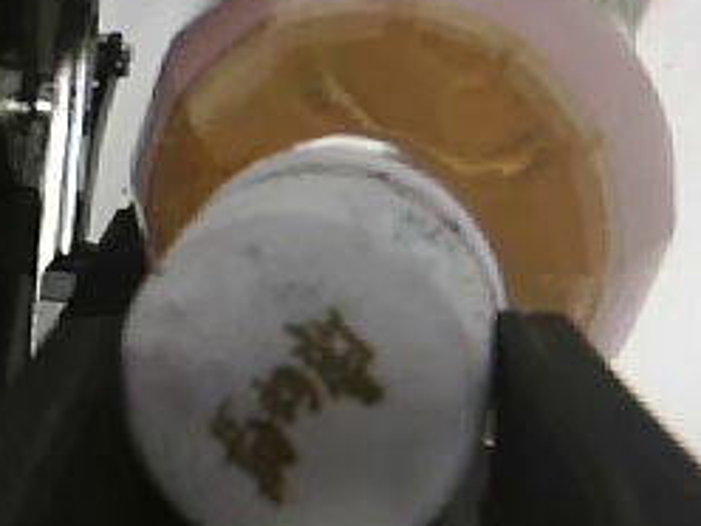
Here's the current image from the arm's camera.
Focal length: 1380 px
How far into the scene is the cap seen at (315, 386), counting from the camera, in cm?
10.3 cm

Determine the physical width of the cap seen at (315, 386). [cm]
2.8 cm

